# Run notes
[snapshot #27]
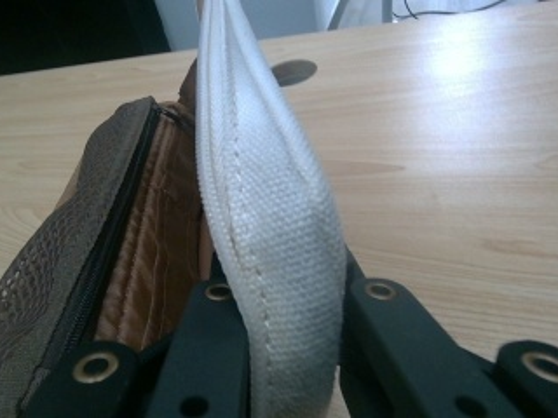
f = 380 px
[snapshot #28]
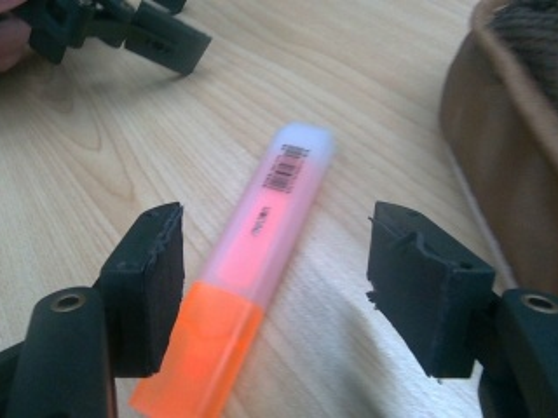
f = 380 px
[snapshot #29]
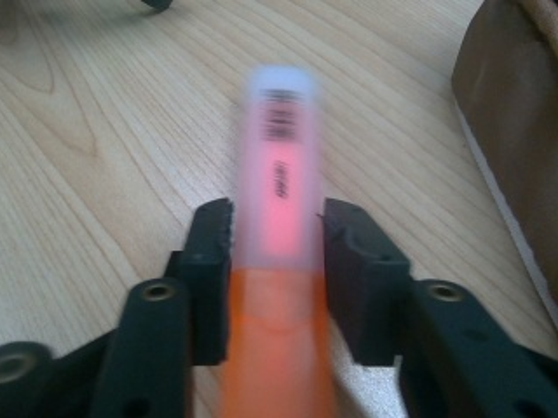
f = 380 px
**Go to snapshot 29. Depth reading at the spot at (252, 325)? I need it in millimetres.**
81

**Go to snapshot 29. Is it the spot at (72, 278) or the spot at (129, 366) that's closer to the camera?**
spot at (129, 366)

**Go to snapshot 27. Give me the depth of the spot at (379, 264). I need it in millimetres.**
184

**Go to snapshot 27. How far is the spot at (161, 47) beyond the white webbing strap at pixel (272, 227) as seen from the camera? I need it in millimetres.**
1613

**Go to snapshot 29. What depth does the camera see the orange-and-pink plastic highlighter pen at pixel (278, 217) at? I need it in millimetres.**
94

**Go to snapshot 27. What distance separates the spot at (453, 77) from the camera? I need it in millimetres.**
285

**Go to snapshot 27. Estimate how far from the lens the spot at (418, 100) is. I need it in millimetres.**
274

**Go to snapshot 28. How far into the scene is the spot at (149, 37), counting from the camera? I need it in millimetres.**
177

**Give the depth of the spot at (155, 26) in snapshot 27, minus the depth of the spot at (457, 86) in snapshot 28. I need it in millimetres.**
1501

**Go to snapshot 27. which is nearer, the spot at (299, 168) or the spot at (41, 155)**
spot at (299, 168)

